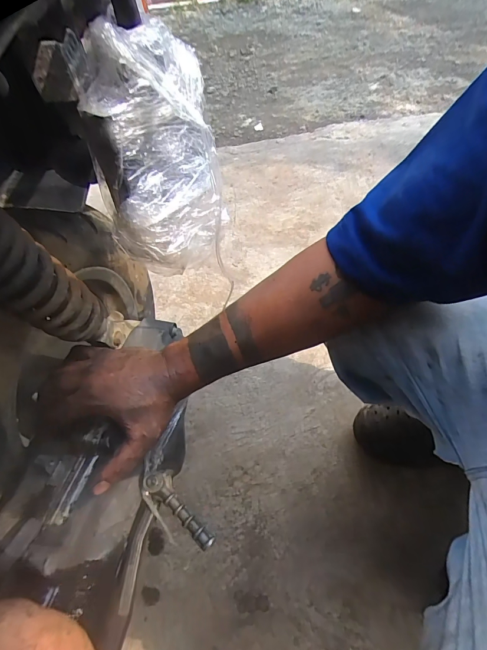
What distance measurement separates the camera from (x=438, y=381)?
1.094 ft

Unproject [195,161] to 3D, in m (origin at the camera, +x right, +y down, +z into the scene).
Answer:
(-0.037, -0.126, 0.264)

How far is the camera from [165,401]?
323 millimetres

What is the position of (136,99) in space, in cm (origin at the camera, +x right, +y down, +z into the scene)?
(-6.4, -13.5, 20.3)

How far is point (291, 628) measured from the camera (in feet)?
1.595

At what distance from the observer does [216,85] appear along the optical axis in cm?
173.2

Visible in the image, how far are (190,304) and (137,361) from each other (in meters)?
0.497

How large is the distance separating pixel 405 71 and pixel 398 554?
2365mm

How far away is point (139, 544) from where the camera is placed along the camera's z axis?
0.312m

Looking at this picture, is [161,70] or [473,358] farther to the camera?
[473,358]

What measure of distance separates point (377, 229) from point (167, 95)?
167 mm

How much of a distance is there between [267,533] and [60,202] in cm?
55.5

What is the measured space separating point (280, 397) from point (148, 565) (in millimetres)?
354

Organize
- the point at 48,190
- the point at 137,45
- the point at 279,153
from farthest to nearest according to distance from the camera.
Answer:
1. the point at 279,153
2. the point at 48,190
3. the point at 137,45

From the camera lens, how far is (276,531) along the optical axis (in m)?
0.554

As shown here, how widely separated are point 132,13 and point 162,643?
2.248 ft

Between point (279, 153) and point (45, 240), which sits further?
point (279, 153)

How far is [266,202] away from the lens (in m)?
1.055

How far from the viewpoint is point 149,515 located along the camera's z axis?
0.323 meters

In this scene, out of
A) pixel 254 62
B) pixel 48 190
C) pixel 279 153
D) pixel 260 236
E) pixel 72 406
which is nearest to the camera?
pixel 48 190

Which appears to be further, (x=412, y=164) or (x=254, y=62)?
(x=254, y=62)

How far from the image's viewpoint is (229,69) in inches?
74.99

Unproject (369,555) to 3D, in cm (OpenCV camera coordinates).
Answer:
(19.7, 35.9, 52.9)
